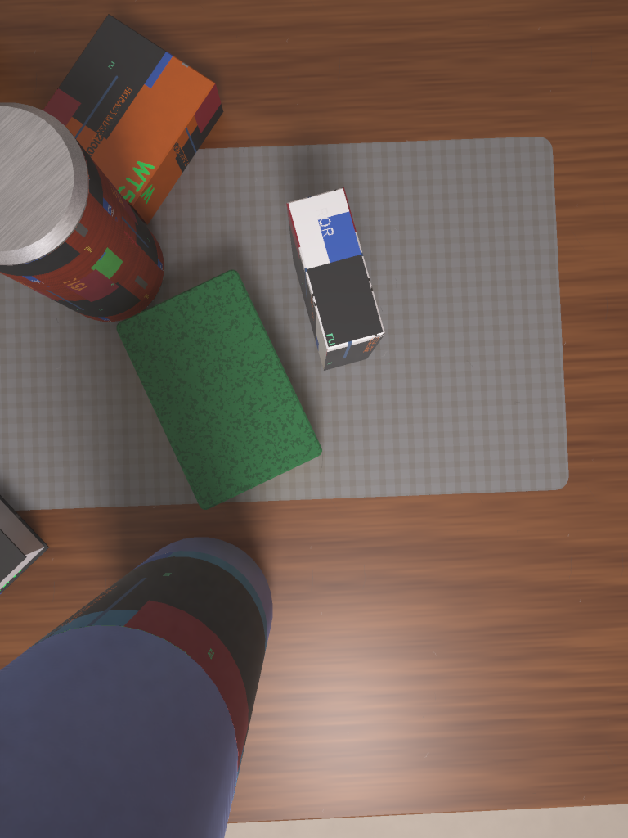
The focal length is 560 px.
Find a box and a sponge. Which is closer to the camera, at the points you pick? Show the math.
Box: pixel (334, 278), depth ≈ 25.3 cm
Sponge: pixel (218, 389), depth ≈ 29.9 cm
Comparison: 25.3 < 29.9
Answer: box
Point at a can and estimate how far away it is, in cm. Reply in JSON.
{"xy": [69, 223], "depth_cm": 22.1}
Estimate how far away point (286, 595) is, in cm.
33.6
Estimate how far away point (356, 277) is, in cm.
25.3
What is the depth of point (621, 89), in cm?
34.5
